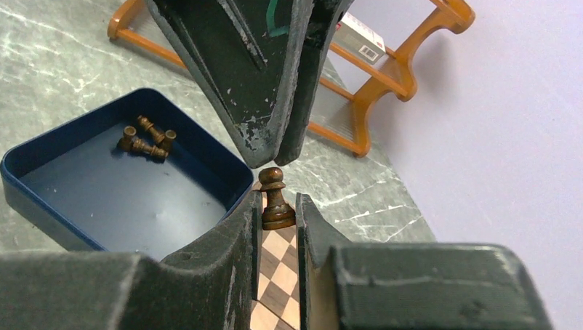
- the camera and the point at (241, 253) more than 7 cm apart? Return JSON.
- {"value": true}
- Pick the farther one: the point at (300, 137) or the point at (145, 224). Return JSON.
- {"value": "point at (145, 224)"}
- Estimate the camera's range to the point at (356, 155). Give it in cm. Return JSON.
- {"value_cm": 66.1}
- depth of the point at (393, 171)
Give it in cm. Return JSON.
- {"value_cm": 70.6}
